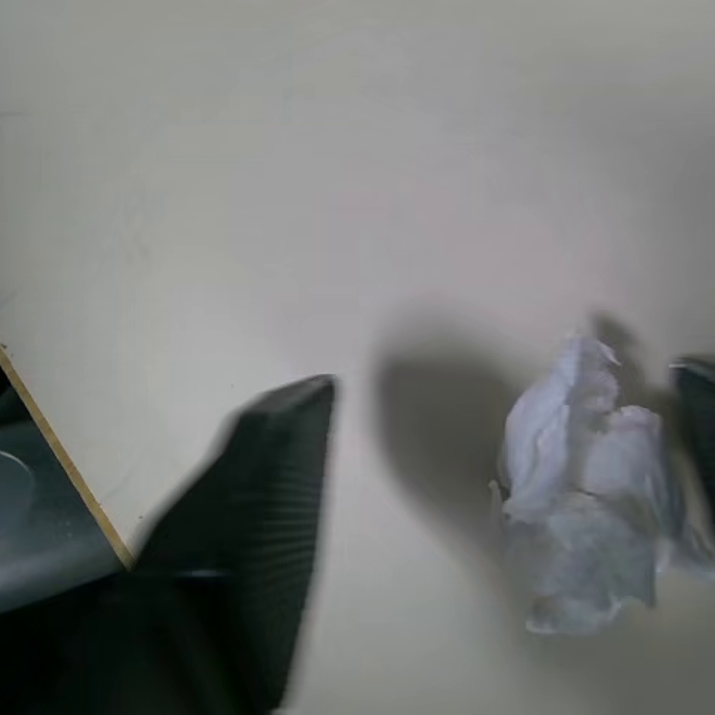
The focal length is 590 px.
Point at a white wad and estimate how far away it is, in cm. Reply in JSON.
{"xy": [592, 514], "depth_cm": 9.2}
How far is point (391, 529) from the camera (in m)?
0.111
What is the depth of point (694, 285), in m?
0.106
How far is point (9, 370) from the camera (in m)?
0.140
